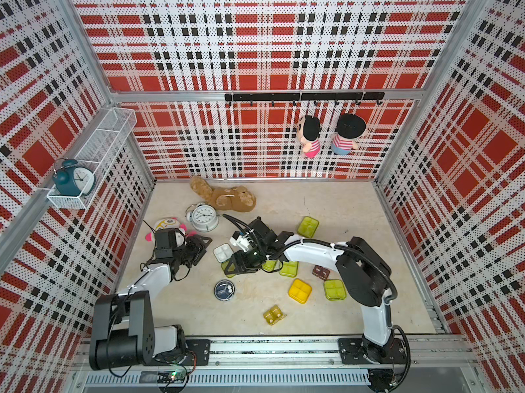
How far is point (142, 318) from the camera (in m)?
0.436
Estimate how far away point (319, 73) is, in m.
0.871
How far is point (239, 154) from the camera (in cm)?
118.1
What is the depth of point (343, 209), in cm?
112.2
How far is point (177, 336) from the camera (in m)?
0.661
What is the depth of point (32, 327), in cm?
60.9
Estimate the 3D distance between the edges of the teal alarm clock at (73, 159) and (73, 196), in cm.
10.2
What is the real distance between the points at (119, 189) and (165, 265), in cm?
54.1
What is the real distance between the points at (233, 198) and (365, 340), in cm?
68.4
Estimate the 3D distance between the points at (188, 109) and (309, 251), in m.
0.753
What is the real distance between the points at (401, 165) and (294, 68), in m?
0.662
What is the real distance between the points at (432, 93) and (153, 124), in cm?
110.6
